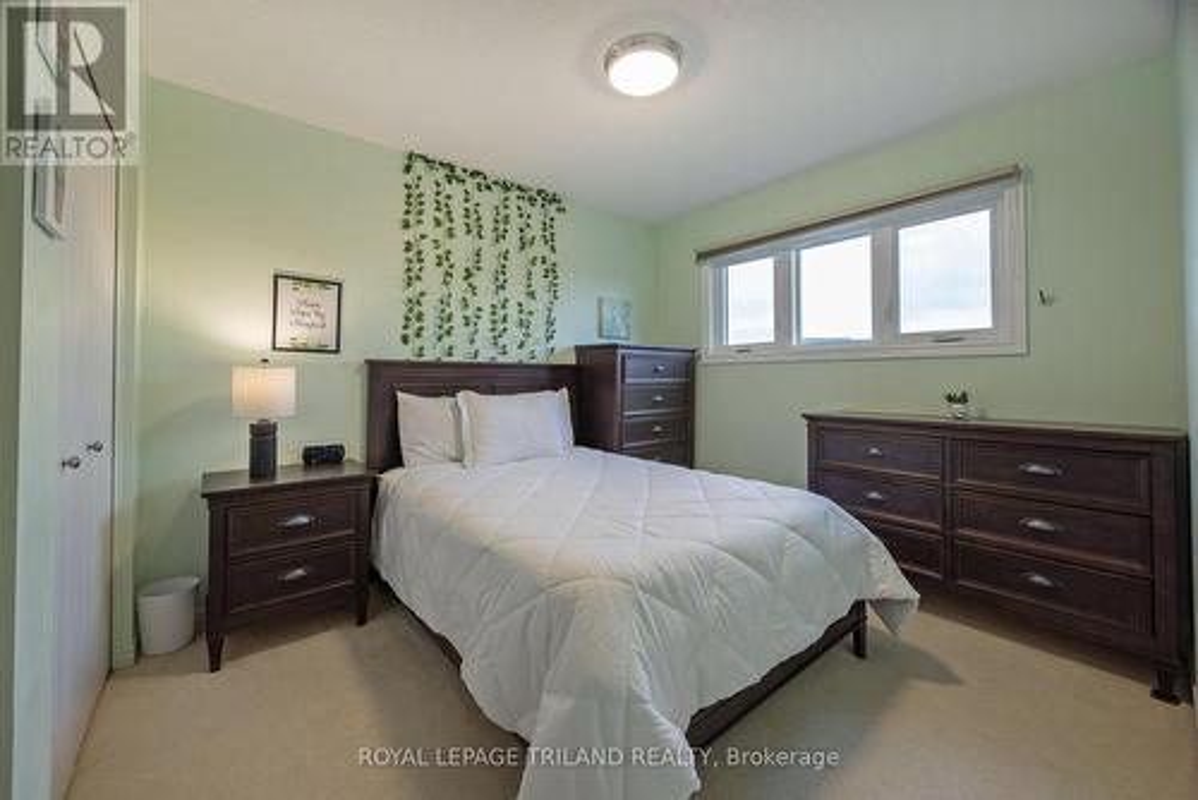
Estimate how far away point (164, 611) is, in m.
1.95
